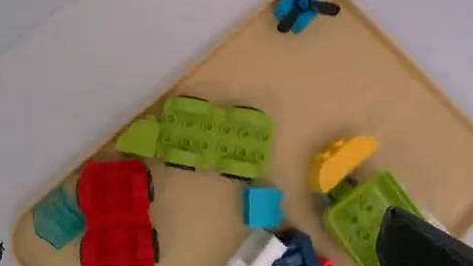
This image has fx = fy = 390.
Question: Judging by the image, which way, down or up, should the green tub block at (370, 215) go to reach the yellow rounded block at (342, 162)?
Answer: up

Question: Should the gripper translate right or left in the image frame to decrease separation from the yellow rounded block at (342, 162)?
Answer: right

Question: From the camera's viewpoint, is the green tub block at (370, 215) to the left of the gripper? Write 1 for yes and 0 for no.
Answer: 0

